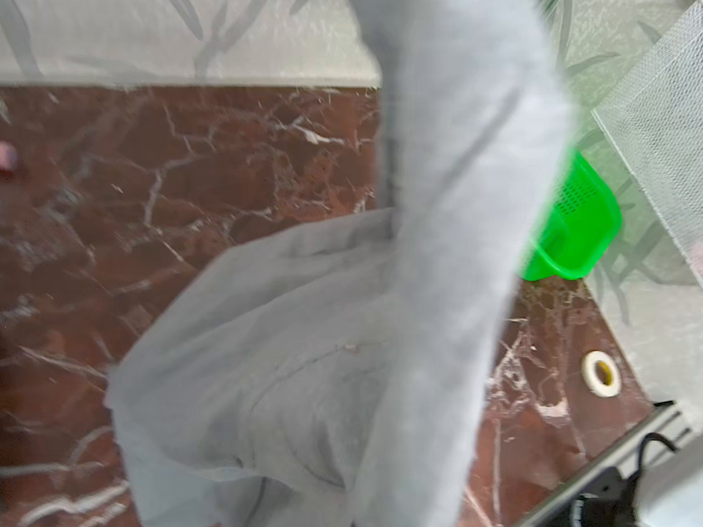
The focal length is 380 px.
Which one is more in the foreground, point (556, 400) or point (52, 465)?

point (52, 465)

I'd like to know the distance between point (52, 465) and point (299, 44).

approx. 621 mm

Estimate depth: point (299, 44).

approx. 674 mm

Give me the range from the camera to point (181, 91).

approx. 613 mm

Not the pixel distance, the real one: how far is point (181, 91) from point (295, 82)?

approx. 183 mm

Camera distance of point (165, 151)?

approx. 562 mm

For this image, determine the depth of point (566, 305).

approx. 662 mm

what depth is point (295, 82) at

approx. 697 mm

